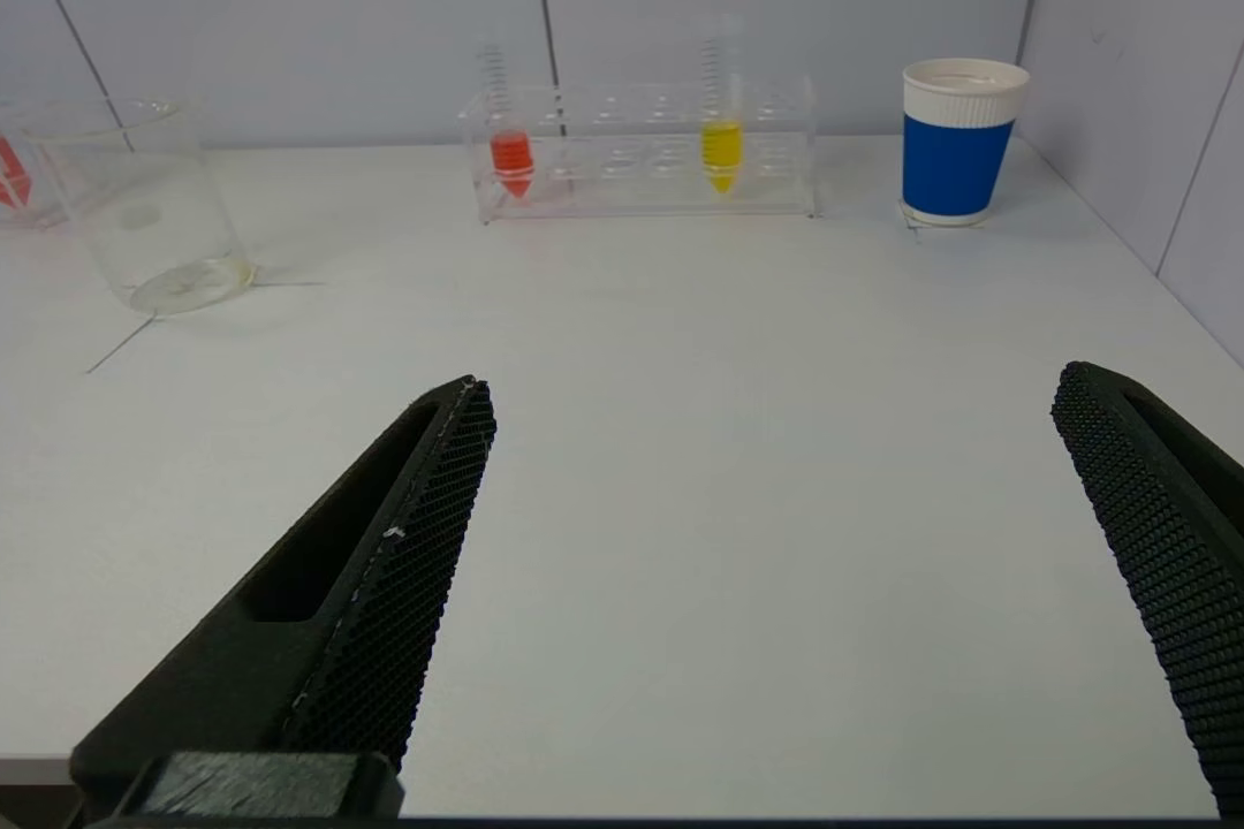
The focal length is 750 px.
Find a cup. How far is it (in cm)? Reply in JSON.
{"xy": [964, 90], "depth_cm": 44.2}
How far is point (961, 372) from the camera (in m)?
0.374
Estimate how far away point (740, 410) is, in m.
0.354
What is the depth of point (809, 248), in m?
0.486
